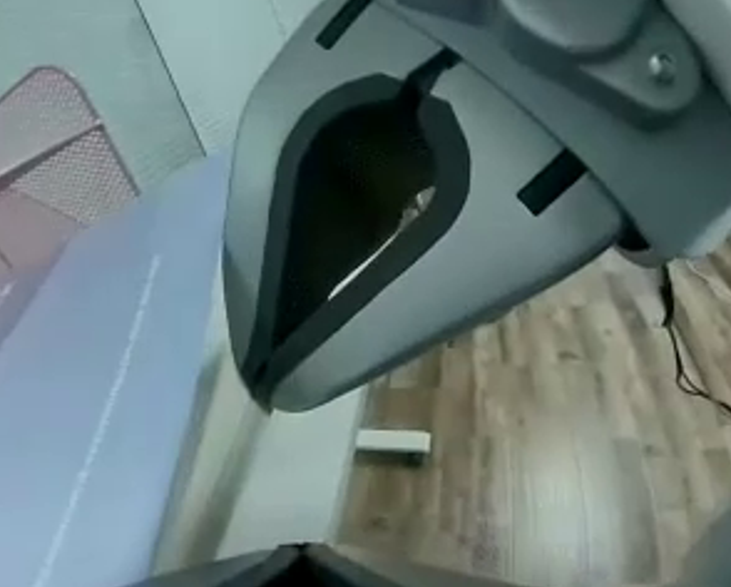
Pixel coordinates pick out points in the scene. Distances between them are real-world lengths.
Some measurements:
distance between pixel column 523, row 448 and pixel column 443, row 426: 244 millimeters.
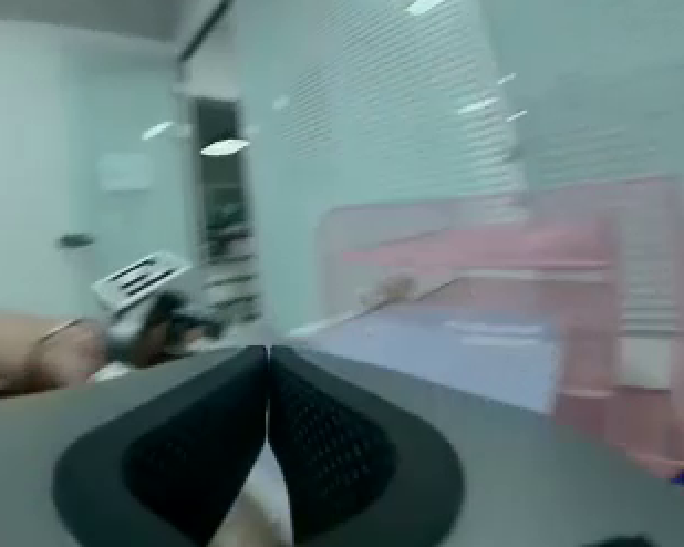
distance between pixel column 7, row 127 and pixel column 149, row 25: 1252 millimeters.
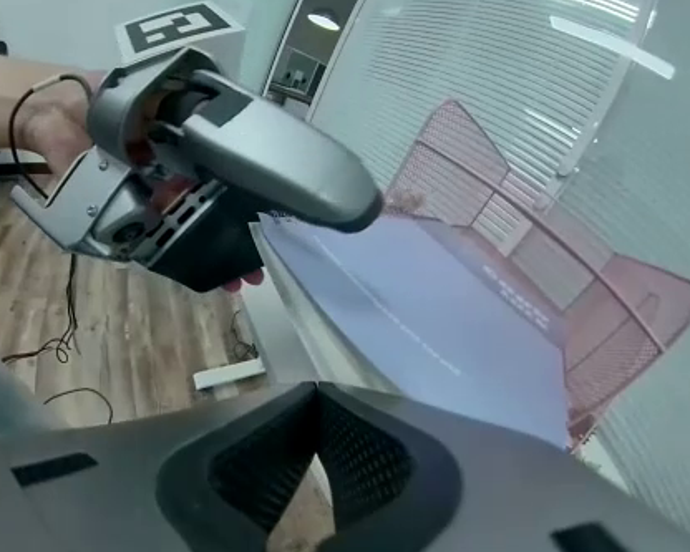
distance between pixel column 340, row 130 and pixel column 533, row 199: 831 millimeters.
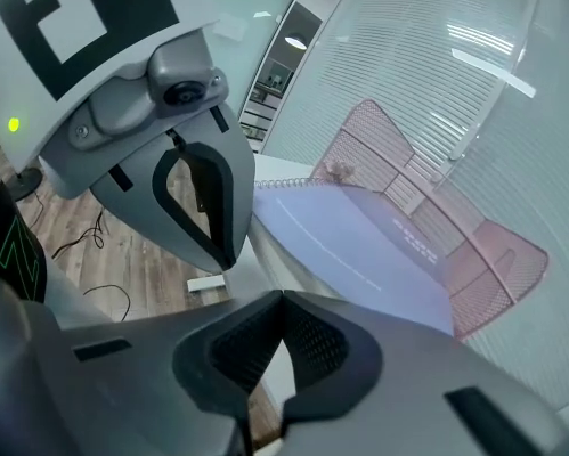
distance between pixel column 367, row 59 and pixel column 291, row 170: 702 millimeters.
